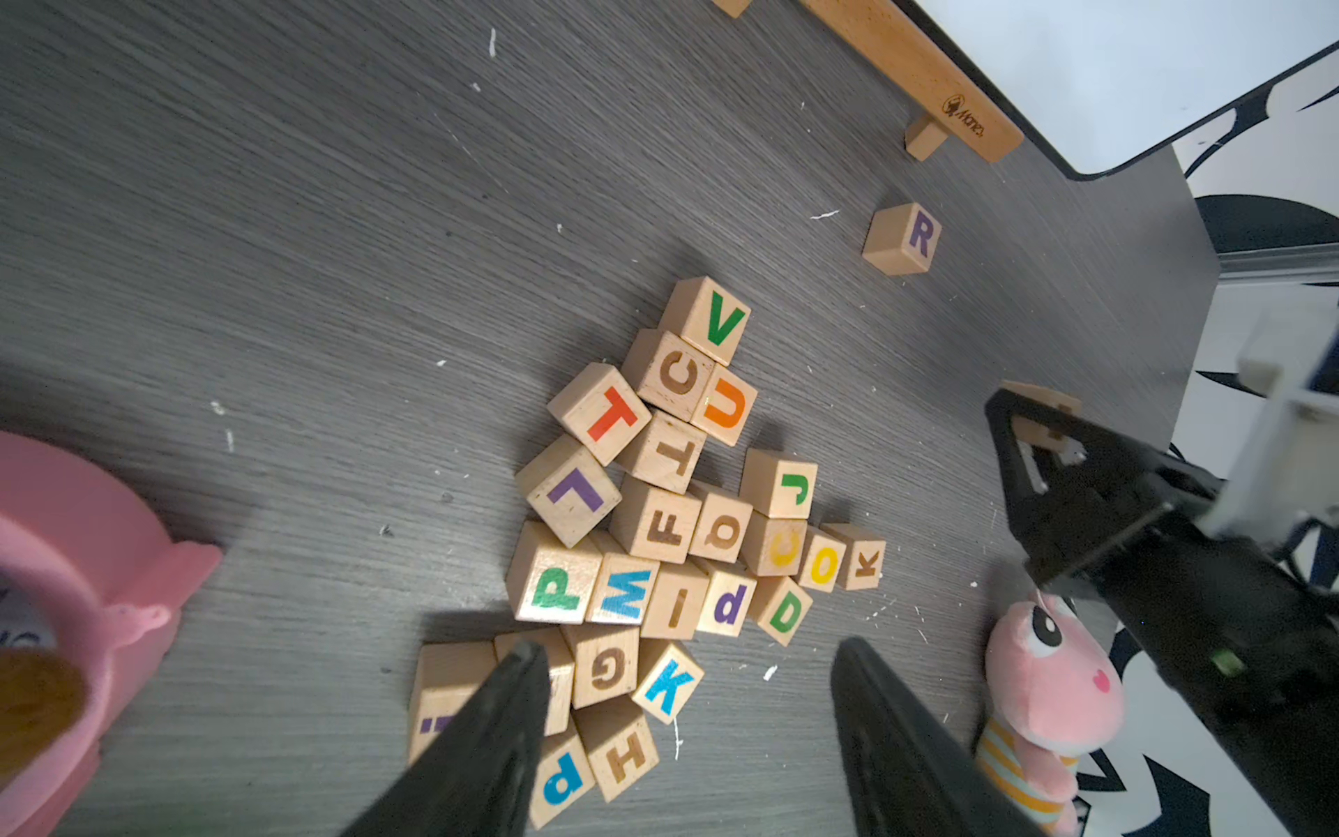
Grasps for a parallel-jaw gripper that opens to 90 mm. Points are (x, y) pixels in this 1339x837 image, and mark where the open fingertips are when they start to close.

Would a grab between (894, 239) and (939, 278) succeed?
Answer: No

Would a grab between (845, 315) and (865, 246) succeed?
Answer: No

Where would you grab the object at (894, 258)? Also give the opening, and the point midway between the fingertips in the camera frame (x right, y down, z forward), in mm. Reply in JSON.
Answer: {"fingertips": [[874, 294], [907, 189]], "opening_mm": 68, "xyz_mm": [137, -98, 297]}

